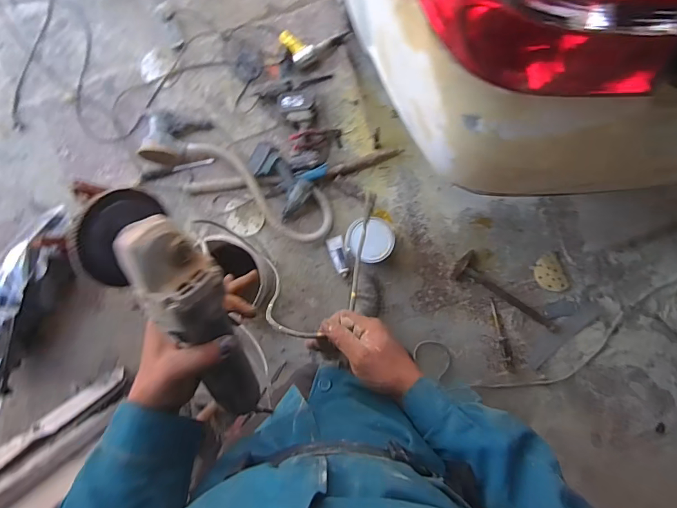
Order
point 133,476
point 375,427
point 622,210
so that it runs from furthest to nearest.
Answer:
point 622,210 → point 375,427 → point 133,476

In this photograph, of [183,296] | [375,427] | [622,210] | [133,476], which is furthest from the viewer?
[622,210]

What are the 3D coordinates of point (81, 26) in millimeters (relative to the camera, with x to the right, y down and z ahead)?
(-947, -840, 1500)

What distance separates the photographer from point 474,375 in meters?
1.450

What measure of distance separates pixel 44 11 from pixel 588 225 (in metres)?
2.133

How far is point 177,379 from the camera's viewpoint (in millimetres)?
394

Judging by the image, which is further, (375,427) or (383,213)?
(383,213)

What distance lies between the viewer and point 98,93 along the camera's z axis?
148.8 cm

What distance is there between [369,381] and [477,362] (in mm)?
1097

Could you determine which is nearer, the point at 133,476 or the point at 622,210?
the point at 133,476

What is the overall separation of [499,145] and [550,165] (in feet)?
0.348

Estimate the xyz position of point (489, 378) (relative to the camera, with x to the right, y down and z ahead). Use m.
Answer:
(0.538, 0.444, 1.450)

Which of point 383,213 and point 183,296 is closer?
point 183,296

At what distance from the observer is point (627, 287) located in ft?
4.755

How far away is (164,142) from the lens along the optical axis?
1.407 meters

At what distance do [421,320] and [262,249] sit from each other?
62.7cm

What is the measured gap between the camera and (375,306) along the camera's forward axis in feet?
4.743

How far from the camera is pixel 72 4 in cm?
149.9

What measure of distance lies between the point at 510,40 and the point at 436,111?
174mm

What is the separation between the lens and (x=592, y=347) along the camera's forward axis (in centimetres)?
143.3

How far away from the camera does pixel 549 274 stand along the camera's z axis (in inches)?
55.77

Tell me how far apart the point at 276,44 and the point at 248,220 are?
64.0cm

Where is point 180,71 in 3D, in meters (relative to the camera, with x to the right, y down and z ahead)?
(-0.573, -0.664, 1.480)
